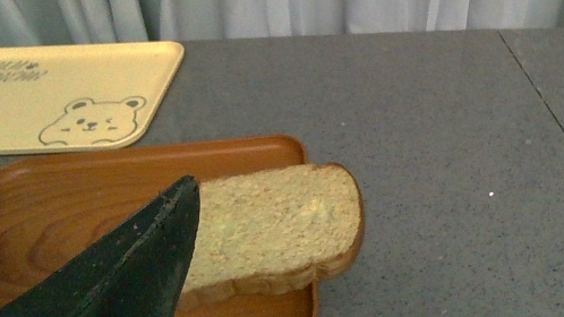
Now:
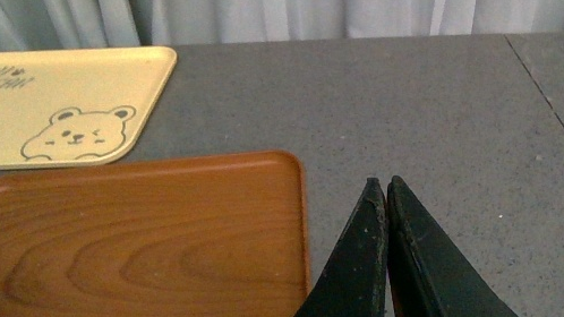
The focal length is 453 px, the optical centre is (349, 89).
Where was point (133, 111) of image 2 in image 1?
[143, 101]
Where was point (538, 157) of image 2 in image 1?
[527, 141]
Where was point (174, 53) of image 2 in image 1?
[182, 48]
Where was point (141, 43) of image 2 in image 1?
[149, 38]
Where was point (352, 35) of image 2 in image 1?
[352, 31]
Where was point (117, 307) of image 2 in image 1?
hidden
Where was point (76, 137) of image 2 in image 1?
[90, 125]
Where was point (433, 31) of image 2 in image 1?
[429, 26]
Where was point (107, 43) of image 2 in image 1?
[116, 38]
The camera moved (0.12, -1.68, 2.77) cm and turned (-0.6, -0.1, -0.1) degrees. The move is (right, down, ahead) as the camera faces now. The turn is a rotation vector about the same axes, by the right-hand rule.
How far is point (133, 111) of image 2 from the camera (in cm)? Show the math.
In image 1: (143, 101)
Lens distortion: small
Without the rotation = (143, 101) rotated by (0.6, 0.1, 0.1) degrees = (144, 96)
Disparity in y = 96 − 111 = -15 px
Pixels from centre = 96 − 89 = 7 px
Depth = (focal length × move down − pixels from centre × move ahead) ÷ disparity = (453 × (-1.68) − 7 × 2.77) ÷ (-15) = (-761.04 − 19.39) ÷ (-15) = -780.43 ÷ (-15) = 52.0 cm
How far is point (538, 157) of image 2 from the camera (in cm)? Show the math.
In image 1: (527, 141)
Lens distortion: small
Without the rotation = (527, 141) rotated by (0.6, 0.1, 0.1) degrees = (528, 137)
Disparity in y = 137 − 157 = -20 px
Pixels from centre = 137 − 89 = 48 px
Depth = (focal length × move down − pixels from centre × move ahead) ÷ disparity = (453 × (-1.68) − 48 × 2.77) ÷ (-20) = (-761.04 − 132.96) ÷ (-20) = -894 ÷ (-20) = 44.7 cm
